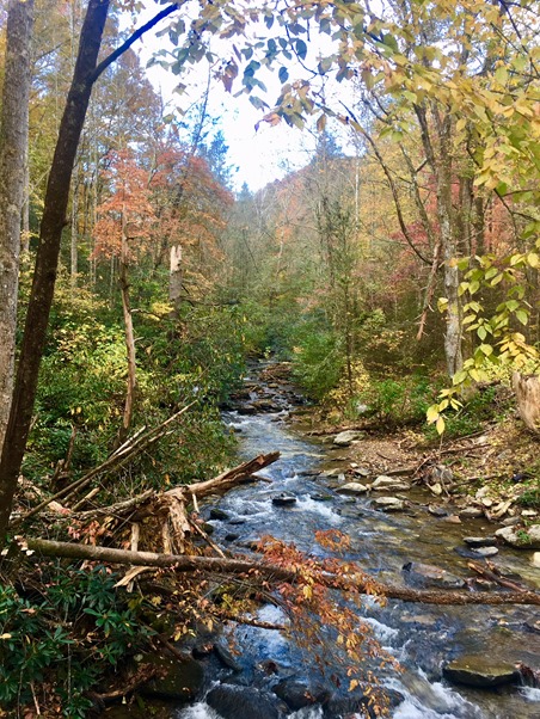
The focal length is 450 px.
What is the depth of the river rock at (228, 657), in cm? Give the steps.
Endpoints: (214, 643), (237, 671)
Real size ≈ 34.6 cm
Apparent size = √((237 - 214)² + (671 - 643)²) = 36 px
Depth = focal length · real size / apparent size = 450 · 34.6 / 36 = 432.5 cm
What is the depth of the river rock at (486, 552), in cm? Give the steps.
Endpoints: (472, 551), (498, 549)
Real size ≈ 34.8 cm
Apparent size = √((498 - 472)² + (551 - 549)²) = 26 px
Depth = focal length · real size / apparent size = 450 · 34.8 / 26 = 602.3 cm
